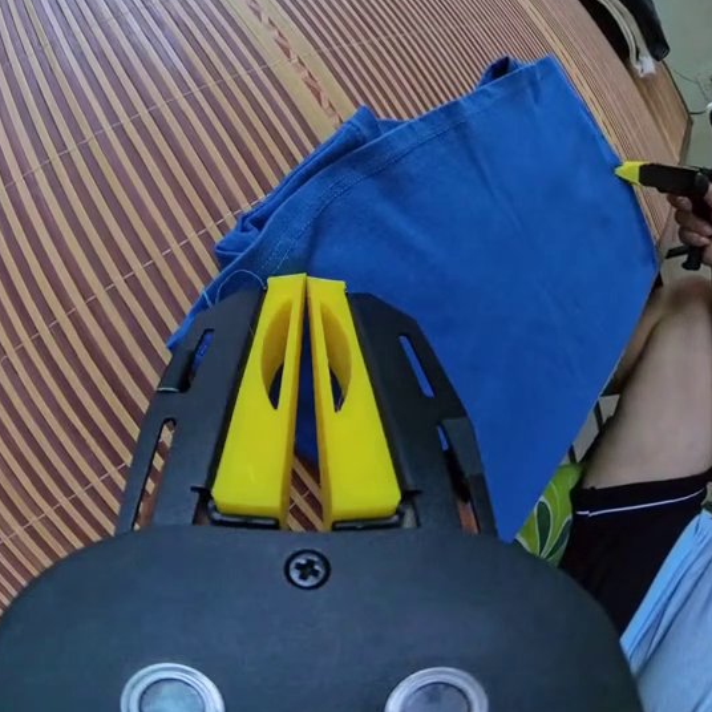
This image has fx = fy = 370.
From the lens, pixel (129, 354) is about 20 centimetres away.
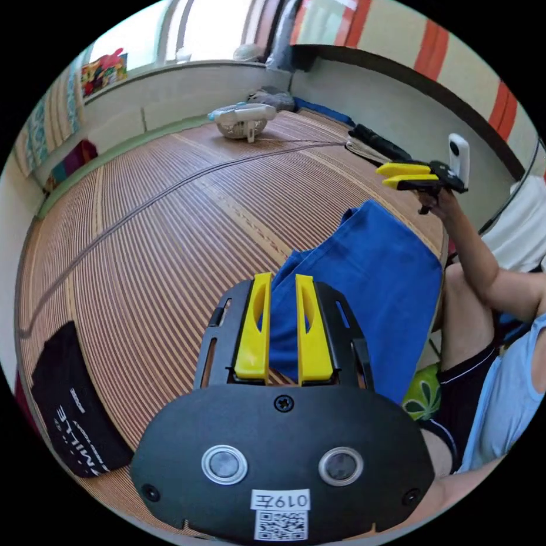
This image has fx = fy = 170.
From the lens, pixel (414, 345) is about 30 centimetres away.
